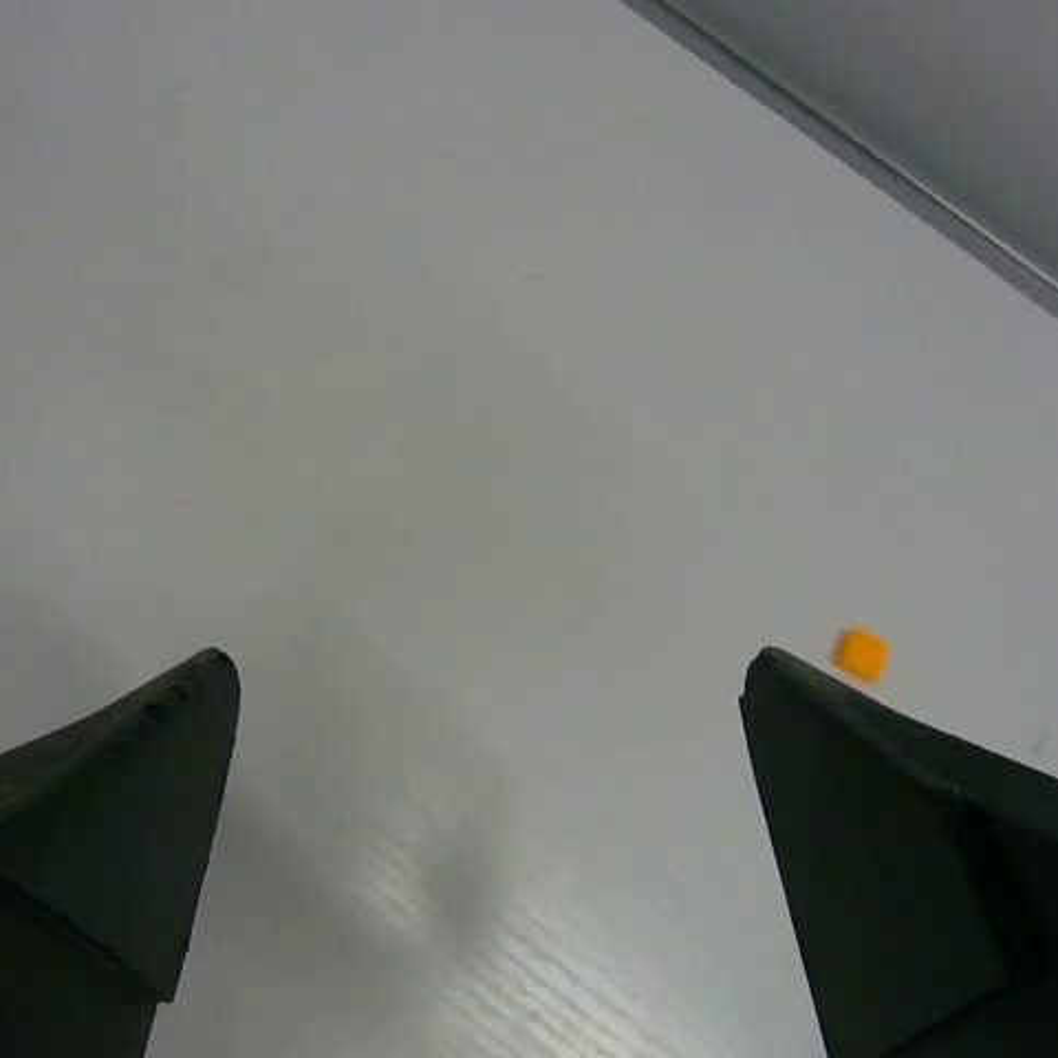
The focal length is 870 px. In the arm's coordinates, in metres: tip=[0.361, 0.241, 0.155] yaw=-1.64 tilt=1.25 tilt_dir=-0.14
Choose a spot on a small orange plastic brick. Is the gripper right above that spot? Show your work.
Small orange plastic brick: pixel (860, 651)
Going straight down, the gripper lands at: (409, 787)
Offset right in the picture ~ 0.179 m
Offset up in the picture ~ 0.052 m
Picture right, in the arm's axes = (cos(yaw), sin(yaw)) = (cos(-1.64), sin(-1.64)) = (-0.069, -0.998)
Picture up, in the arm's axes = (-sin(yaw), cos(yaw)) = (0.998, -0.069)
Move = offset right * picture right + offset up * picture up = 0.179 * (-0.069, -0.998) + 0.052 * (0.998, -0.069) = (0.040, -0.182) m
Goal = tip + move = (0.361, 0.241) + (0.040, -0.182) = (0.401, 0.059) m
Length of the move = sqrt(0.040**2 + (-0.182)**2) = 0.186 m
Lined up (within 0.02 m)? 0.186 >= 0.02, so no
